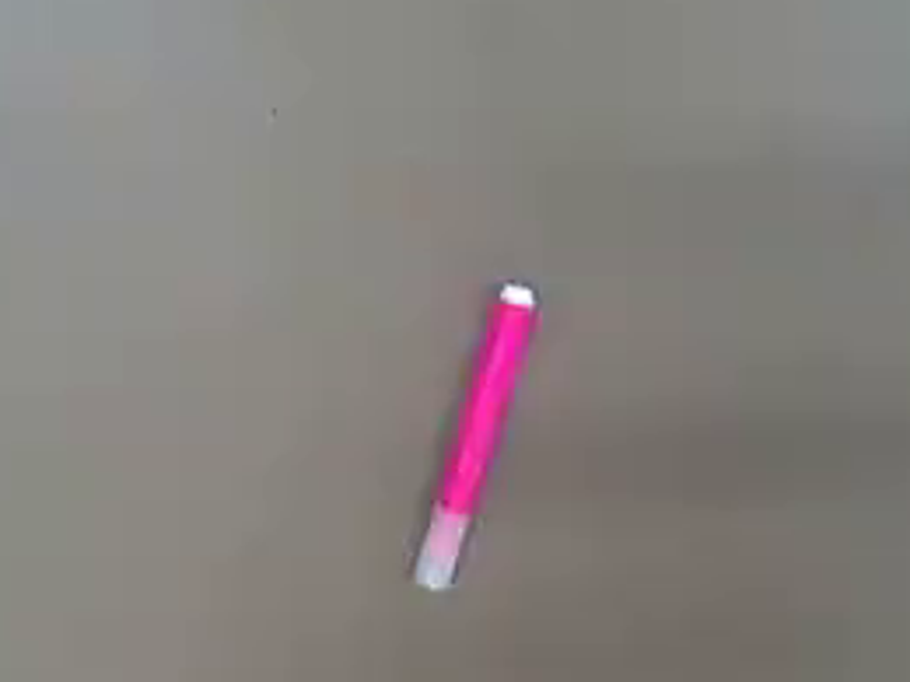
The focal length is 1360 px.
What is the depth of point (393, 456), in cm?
57.4
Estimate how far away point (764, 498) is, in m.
0.587
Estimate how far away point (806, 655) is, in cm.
61.1
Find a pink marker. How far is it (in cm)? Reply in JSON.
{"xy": [509, 341], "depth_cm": 55.2}
